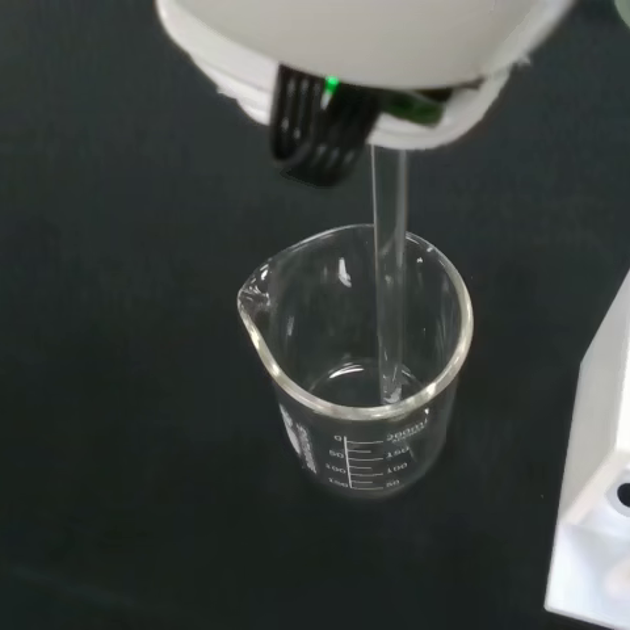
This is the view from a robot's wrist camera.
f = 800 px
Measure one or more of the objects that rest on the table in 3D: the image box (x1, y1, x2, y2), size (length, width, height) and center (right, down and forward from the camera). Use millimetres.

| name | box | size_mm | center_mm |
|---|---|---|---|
| clear glass beaker | [238, 224, 472, 499] | [68, 66, 98] | [16, 23, 291] |

